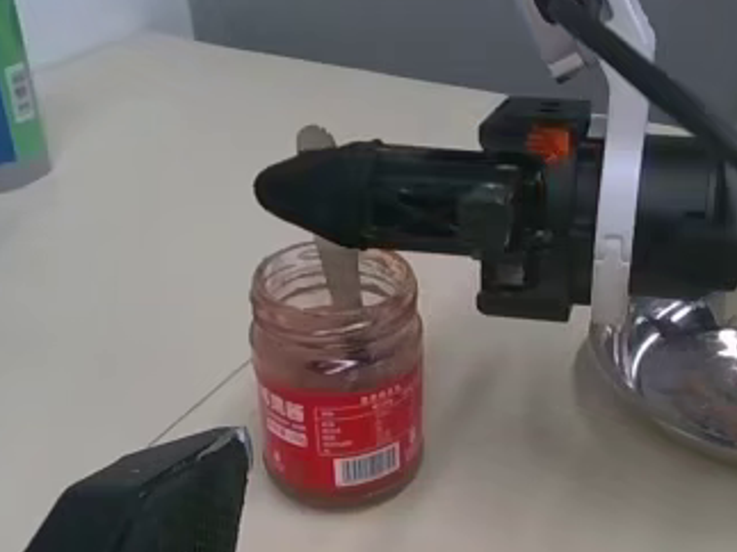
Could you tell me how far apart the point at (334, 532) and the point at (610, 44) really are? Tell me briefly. Close to 17.8 cm.
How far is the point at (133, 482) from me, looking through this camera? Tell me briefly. Roughly 7.9 cm.
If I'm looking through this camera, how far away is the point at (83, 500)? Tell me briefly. 7.7 cm, roughly.
